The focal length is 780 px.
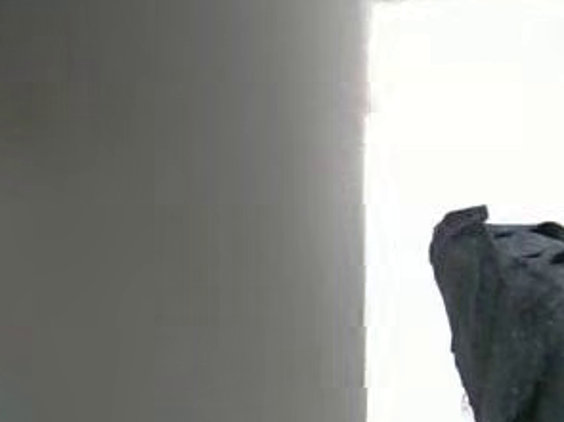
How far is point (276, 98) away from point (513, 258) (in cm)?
5.2

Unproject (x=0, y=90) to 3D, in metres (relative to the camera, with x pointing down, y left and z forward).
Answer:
(-0.006, 0.013, 0.034)

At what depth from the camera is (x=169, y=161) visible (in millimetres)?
38

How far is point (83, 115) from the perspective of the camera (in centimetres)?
3.5

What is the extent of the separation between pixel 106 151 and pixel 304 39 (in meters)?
0.012

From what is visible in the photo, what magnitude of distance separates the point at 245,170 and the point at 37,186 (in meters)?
0.011

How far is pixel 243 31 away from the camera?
0.037 m

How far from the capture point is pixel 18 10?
3.3cm

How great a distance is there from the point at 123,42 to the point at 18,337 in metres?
0.018

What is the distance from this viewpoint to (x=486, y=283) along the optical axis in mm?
88

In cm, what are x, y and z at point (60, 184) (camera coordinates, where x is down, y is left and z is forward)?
(-0.1, 1.1, 3.7)

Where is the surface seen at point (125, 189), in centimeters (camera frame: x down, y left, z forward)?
(-0.1, 0.8, 3.8)

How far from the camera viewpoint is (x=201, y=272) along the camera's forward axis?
4.2 centimetres

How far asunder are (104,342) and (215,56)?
17 mm

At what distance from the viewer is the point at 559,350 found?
0.074m

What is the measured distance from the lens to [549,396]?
0.075m

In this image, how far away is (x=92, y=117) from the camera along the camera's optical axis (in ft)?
0.117
